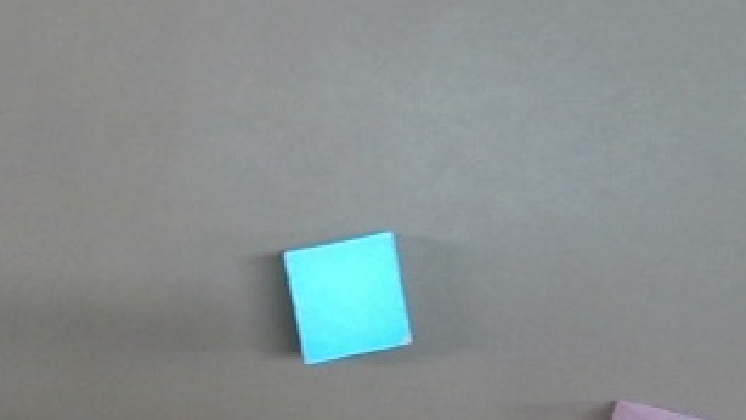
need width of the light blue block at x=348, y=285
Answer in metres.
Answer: Around 0.057 metres across.
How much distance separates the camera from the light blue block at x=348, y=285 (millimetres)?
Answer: Close to 496 millimetres.
